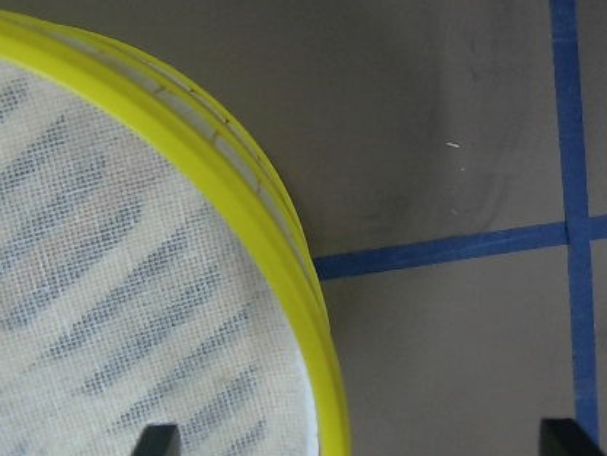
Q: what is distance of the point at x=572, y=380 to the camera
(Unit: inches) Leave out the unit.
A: 11.4
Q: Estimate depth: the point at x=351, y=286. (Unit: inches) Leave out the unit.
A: 10.8
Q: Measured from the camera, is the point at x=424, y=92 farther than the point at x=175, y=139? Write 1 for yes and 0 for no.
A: 1
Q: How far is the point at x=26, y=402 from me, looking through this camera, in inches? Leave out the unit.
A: 7.4
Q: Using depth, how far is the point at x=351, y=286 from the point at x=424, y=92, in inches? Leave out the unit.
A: 3.2
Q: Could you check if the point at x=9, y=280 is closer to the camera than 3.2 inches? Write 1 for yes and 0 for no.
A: 0
